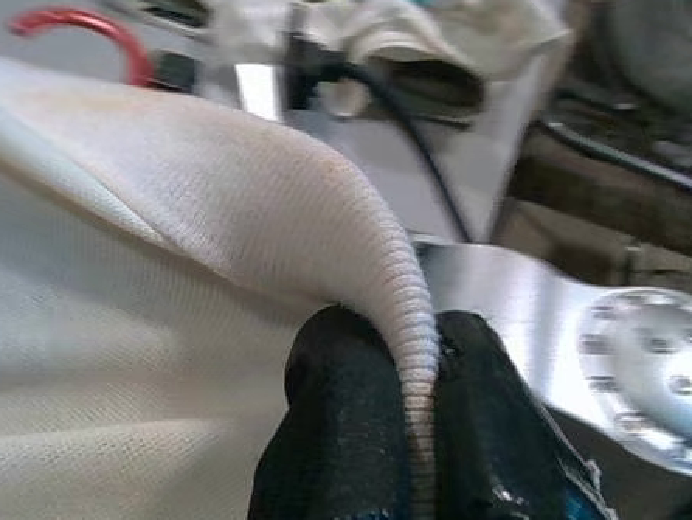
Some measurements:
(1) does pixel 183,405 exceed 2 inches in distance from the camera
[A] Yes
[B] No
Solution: [A] Yes
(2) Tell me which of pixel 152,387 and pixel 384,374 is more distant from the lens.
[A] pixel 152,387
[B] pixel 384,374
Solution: [A] pixel 152,387
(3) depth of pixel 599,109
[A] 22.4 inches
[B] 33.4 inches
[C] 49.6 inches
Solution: [C] 49.6 inches
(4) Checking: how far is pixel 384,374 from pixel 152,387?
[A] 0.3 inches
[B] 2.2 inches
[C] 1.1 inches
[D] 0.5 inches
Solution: [B] 2.2 inches
